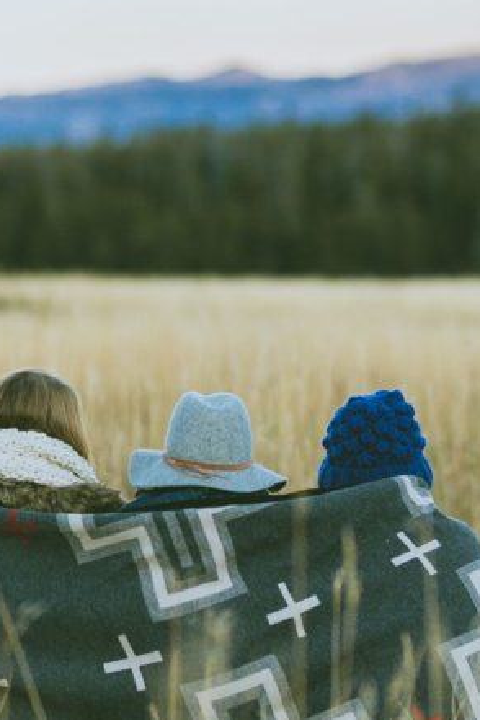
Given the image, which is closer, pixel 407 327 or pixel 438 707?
pixel 438 707

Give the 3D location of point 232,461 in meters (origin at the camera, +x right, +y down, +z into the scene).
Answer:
(-0.02, 0.23, 3.28)

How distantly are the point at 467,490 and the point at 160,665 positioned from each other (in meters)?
2.68

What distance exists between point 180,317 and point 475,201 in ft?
132

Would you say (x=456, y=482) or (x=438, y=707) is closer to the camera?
(x=438, y=707)

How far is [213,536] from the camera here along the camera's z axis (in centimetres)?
313

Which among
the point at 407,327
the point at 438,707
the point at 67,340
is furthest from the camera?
the point at 407,327

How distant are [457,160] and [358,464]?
5000 centimetres

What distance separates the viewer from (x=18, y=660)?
3031 mm

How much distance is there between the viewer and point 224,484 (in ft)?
10.7

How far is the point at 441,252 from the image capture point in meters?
49.1

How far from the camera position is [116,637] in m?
3.09

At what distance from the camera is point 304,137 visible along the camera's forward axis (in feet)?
178

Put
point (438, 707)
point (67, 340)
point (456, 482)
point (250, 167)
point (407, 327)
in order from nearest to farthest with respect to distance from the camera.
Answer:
point (438, 707) < point (456, 482) < point (67, 340) < point (407, 327) < point (250, 167)

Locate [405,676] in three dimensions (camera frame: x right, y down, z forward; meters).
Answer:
(0.34, 0.65, 2.95)

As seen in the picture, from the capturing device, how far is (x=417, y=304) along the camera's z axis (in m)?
15.1

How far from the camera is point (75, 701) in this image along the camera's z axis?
10.1 feet

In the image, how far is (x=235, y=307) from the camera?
13363mm

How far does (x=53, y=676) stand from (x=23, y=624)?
163 millimetres

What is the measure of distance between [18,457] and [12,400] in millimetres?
179

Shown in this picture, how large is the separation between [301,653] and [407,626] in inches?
9.3

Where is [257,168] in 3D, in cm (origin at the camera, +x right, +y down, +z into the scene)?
(63, -711, 5292)

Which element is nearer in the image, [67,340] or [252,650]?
[252,650]
